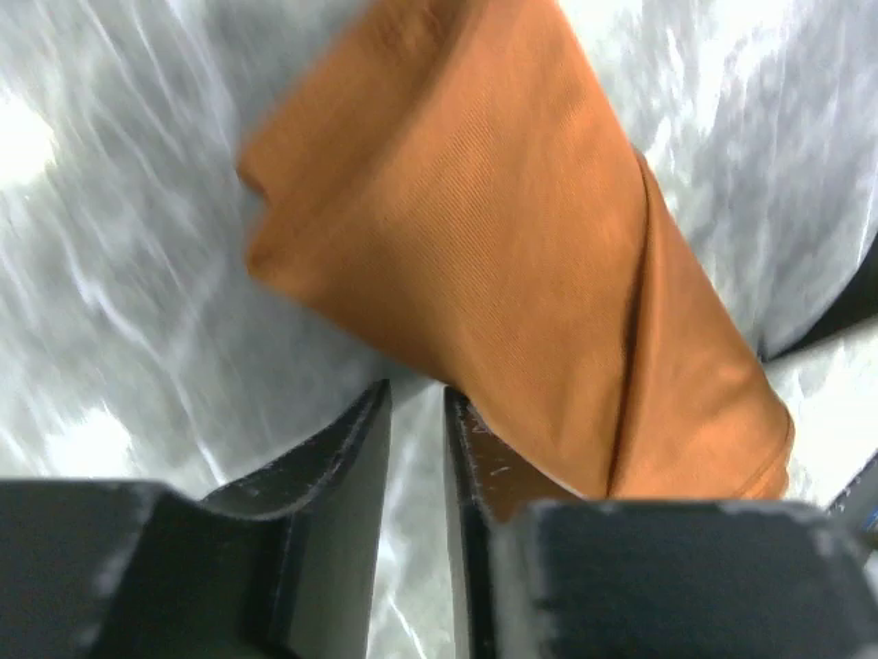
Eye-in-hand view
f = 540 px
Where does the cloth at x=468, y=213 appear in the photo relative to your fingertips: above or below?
above

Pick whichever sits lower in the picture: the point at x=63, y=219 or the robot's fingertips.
the robot's fingertips

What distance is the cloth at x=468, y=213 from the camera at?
approximately 0.13 metres

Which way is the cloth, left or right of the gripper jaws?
right

